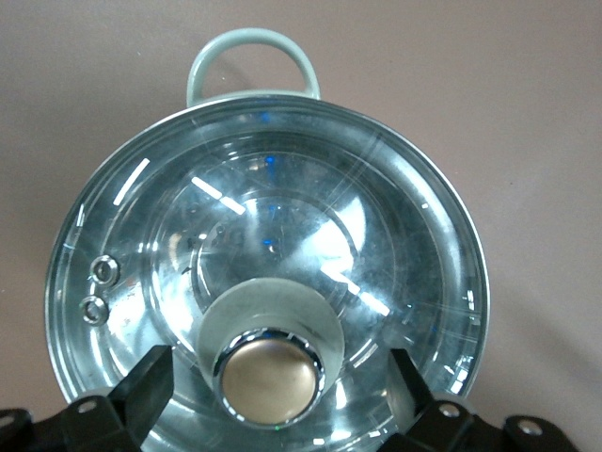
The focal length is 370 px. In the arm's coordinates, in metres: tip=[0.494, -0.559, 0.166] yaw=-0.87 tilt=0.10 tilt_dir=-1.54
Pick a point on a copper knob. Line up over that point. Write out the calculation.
Copper knob: at (270, 374)
Where the gripper would land: (281, 368)
Error right in the picture: about -0.004 m
Error up in the picture: about 0.010 m
Picture right, in the arm's axes = (cos(yaw), sin(yaw)) = (cos(-0.87), sin(-0.87)) = (0.645, -0.764)
Picture up, in the arm's axes = (-sin(yaw), cos(yaw)) = (0.764, 0.645)
Move = error right * picture right + error up * picture up = -0.004 * (0.645, -0.764) + 0.010 * (0.764, 0.645) = (0.005, 0.010) m
New position = tip + move = (0.494, -0.559) + (0.005, 0.010) = (0.499, -0.549) m
Distance to move = sqrt(0.005^2 + 0.010^2) = 0.011 m
Already lined up (within 0.02 m)? 0.011 < 0.02, so yes
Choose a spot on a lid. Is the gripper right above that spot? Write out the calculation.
Lid: at (281, 217)
Where the gripper would land: (281, 368)
Error right in the picture: about 0.002 m
Error up in the picture: about 0.063 m
Picture right, in the arm's axes = (cos(yaw), sin(yaw)) = (cos(-0.87), sin(-0.87)) = (0.645, -0.764)
Picture up, in the arm's axes = (-sin(yaw), cos(yaw)) = (0.764, 0.645)
Move = error right * picture right + error up * picture up = 0.002 * (0.645, -0.764) + 0.063 * (0.764, 0.645) = (0.049, 0.039) m
New position = tip + move = (0.494, -0.559) + (0.049, 0.039) = (0.543, -0.520) m
Distance to move = sqrt(0.049^2 + 0.039^2) = 0.063 m
Lined up (within 0.02 m)? 0.063 >= 0.02, so no
